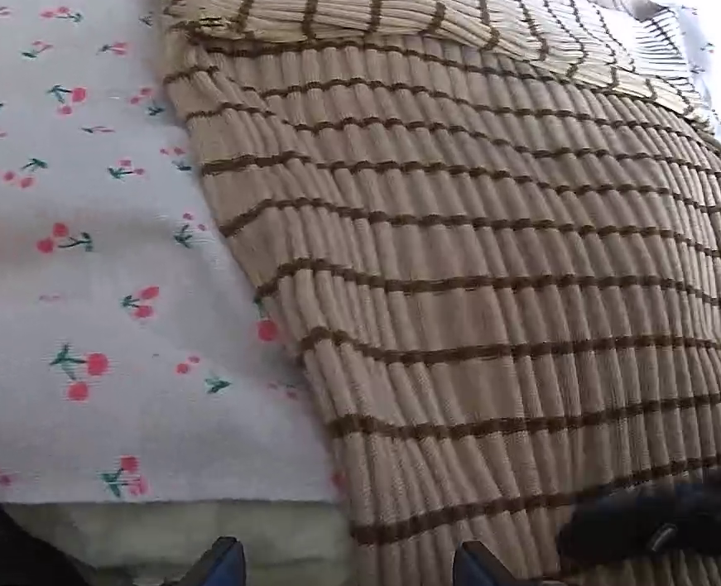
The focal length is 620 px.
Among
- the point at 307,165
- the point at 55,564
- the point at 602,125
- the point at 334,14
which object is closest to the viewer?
the point at 55,564

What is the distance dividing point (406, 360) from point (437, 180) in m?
0.085

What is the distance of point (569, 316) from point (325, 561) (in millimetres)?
136

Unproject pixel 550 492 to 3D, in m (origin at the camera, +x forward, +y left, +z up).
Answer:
(0.195, -0.066, -0.066)

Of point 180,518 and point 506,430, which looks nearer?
point 180,518

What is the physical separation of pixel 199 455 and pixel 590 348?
6.03 inches

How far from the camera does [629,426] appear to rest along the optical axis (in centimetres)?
21.9

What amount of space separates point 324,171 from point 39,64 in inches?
5.28

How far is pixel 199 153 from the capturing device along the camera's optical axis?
22.2 centimetres

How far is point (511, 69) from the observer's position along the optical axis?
0.321m

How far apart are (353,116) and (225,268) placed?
101mm

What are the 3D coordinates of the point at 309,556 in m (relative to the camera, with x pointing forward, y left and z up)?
(0.157, 0.014, -0.071)

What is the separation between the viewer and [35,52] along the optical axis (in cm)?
23.1

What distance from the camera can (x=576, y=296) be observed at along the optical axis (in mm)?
239

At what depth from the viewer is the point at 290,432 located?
167mm

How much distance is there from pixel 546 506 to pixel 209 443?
11.4 centimetres

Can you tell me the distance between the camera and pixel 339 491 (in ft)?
0.537

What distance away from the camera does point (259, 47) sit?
0.272 meters

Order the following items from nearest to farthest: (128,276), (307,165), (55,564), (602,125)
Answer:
(55,564) < (128,276) < (307,165) < (602,125)

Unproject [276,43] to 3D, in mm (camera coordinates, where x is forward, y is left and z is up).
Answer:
(275, 38, 120)

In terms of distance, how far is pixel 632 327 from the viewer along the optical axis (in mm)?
241

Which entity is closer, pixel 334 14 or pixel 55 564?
pixel 55 564

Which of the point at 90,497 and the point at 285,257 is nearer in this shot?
the point at 90,497
